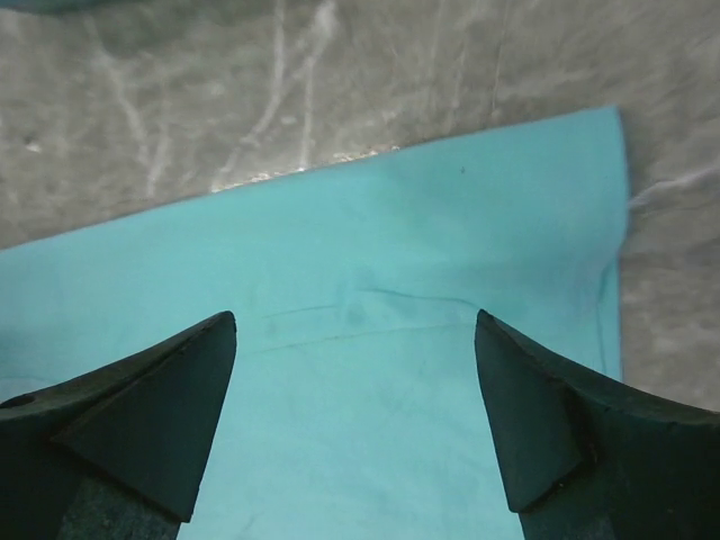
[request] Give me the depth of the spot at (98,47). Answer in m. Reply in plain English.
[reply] The spot at (98,47) is at a depth of 0.277m.
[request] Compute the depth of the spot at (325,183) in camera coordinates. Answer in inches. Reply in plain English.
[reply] From the lens, the spot at (325,183) is about 9.8in away.
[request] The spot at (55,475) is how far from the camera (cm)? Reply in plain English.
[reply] From the viewpoint of this photo, the spot at (55,475) is 6.5cm away.
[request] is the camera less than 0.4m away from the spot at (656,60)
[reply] Yes
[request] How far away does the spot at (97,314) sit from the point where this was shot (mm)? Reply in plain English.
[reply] The estimated depth of the spot at (97,314) from the camera is 324mm.
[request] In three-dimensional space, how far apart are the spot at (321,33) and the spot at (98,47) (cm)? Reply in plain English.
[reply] The 3D distance between the spot at (321,33) and the spot at (98,47) comes to 15.3cm.
